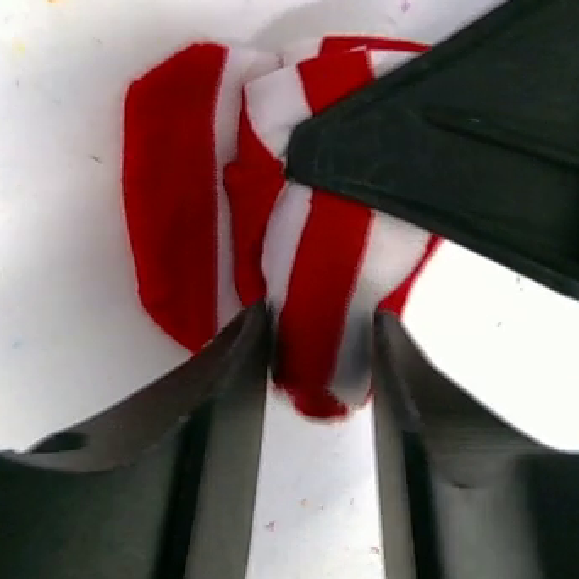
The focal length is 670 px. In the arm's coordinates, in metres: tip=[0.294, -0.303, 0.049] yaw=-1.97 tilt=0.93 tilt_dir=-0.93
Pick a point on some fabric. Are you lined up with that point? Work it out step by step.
Fabric: pixel (227, 236)
Where the gripper would land, going straight down: (314, 320)
Error right in the image ≈ -0.008 m
Error up in the image ≈ 0.017 m
Image right, in the arm's axes = (cos(yaw), sin(yaw)) = (cos(-1.97), sin(-1.97)) = (-0.389, -0.921)
Image up, in the arm's axes = (-sin(yaw), cos(yaw)) = (0.921, -0.389)
Move = error right * image right + error up * image up = -0.008 * (-0.389, -0.921) + 0.017 * (0.921, -0.389) = (0.019, 0.001) m
New position = tip + move = (0.294, -0.303) + (0.019, 0.001) = (0.313, -0.302) m
Distance to move = sqrt(0.019^2 + 0.001^2) = 0.019 m
Lined up (within 0.02 m)? 0.019 < 0.02, so yes
